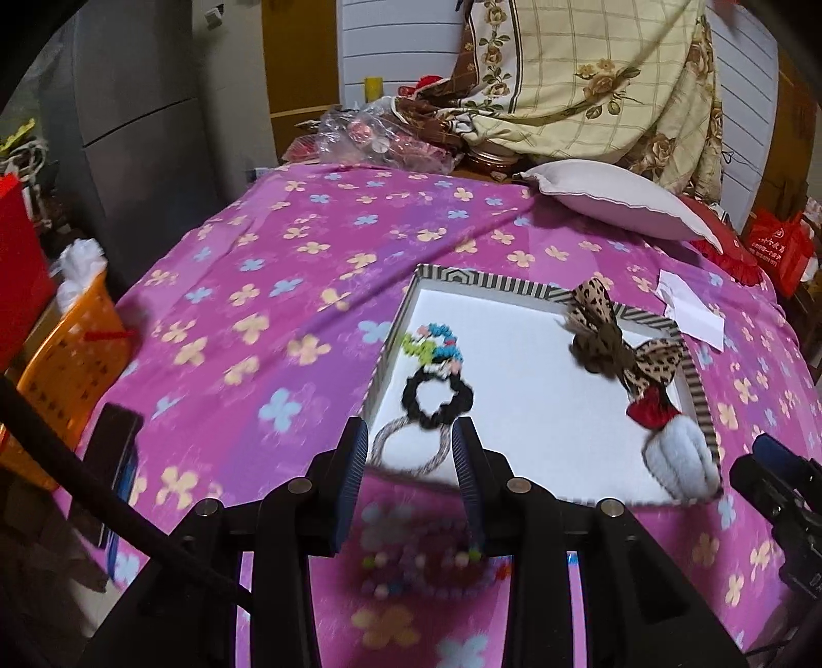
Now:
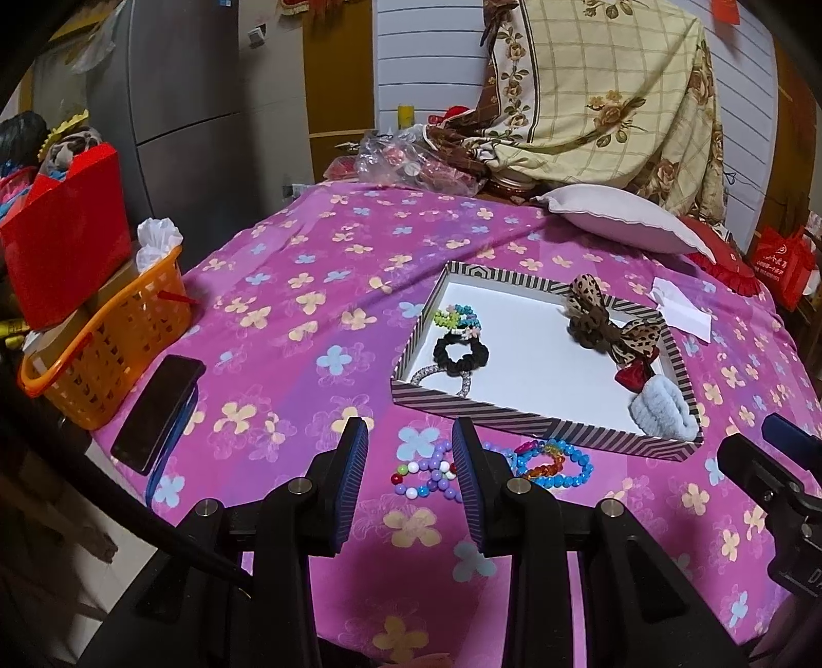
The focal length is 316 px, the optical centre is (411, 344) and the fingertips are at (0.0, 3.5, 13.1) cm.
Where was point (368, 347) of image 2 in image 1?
[321, 390]
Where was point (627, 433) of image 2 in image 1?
[645, 503]
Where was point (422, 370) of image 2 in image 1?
[388, 425]
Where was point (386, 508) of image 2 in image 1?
[354, 606]
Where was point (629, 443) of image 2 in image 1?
[643, 509]
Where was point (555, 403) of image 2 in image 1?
[559, 459]
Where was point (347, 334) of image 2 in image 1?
[294, 372]
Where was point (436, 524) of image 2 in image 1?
[414, 623]
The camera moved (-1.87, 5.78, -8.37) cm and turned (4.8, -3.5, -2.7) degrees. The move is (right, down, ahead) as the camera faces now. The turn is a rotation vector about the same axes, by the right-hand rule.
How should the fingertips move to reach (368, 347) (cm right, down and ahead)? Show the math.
Match in image 1: (321, 390)
Lens distortion: small
With the camera's turn undone = (321, 390) rotated by (-4.8, 3.5, 2.7) degrees = (338, 413)
Parallax in y = 413 - 347 = 66 px
Pixels from centre = 413 - 344 = 69 px
Depth = (focal length * move down - pixels from centre * move ahead) / parallax = (316 * 5.78 - 69 * (-8.37)) / 66 = (1826.48 - (-577.53)) / 66 = 2404.01 / 66 = 36.4 cm
Right of the camera = (x - centre x) * depth / focal length = (368 - 411) * 36.4 / 316 = -5.0 cm
Down from the camera = (y - centre y) * depth / focal length = (347 - 344) * 36.4 / 316 = 0.3 cm
From the fingertips = (right, down, depth) - fingertips = (-5.0, 0.3, 36.4) - (0.0, 3.5, 13.1) = (-5.0, -3.2, 23.3) cm
Would closing now pinch that exact spot? no
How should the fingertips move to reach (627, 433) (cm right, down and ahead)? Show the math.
Match in image 1: (645, 503)
Lens distortion: too large to triangulate
Estimated depth ≈ 22.5 cm
Right of the camera ≈ 19.2 cm
Down from the camera ≈ 7.9 cm
From the fingertips = (right, down, depth) - fingertips = (19.2, 7.9, 22.5) - (0.0, 3.5, 13.1) = (19.2, 4.4, 9.4) cm
Would closing now pinch that exact spot? no
